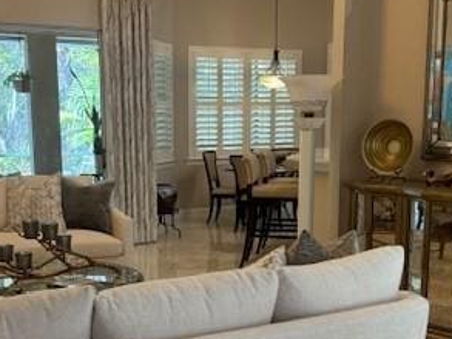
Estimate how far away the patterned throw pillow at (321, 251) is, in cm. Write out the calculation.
Edges: (285, 249), (359, 243)
Real size ~ 29.3 cm
Size in the image = sqrt((359 - 285)**2 + (249 - 243)**2) = 74 px
Focal length ~ 680 px
Depth = focal length * real size / size in the image = 680 * 29.3 / 74 = 269.2 cm
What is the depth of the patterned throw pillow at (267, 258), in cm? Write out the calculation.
Edges: (247, 265), (286, 250)
Real size ~ 15.9 cm
Size in the image = sqrt((286 - 247)**2 + (265 - 250)**2) = 42 px
Depth = focal length * real size / size in the image = 680 * 15.9 / 42 = 257.4 cm
